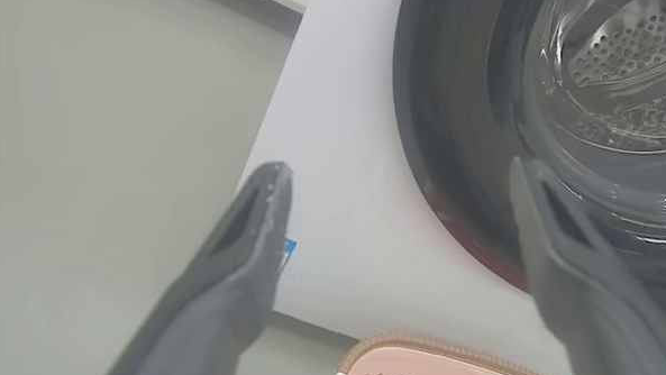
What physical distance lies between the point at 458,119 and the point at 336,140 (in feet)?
0.38

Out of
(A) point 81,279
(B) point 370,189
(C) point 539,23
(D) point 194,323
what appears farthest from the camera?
(A) point 81,279

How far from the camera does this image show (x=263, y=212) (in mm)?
95

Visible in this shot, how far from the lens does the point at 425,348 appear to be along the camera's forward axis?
499mm

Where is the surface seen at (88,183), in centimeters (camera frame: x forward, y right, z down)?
(71.4, -29.3, -0.6)

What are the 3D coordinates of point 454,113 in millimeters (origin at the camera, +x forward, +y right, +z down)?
(401, 91, -54)

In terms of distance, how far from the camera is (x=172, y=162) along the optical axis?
0.79m

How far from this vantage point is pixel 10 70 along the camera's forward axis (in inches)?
31.73

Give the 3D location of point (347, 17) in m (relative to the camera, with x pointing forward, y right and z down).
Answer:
(0.406, 0.011, -0.126)

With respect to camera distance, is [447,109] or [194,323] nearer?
[194,323]

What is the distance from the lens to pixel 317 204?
523mm

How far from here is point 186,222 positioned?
72.2cm

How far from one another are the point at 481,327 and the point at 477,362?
0.09 meters

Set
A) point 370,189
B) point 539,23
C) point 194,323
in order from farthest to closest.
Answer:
point 370,189 → point 539,23 → point 194,323

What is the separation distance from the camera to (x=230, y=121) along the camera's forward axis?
2.948 feet

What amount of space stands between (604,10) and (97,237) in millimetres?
574

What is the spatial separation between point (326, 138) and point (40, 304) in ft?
1.10

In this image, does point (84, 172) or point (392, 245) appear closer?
point (392, 245)

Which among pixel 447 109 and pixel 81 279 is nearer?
pixel 447 109

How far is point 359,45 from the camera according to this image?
41.7 centimetres

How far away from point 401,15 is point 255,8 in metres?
0.89

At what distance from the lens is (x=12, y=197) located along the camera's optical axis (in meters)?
0.66

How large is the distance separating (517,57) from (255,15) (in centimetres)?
90.3
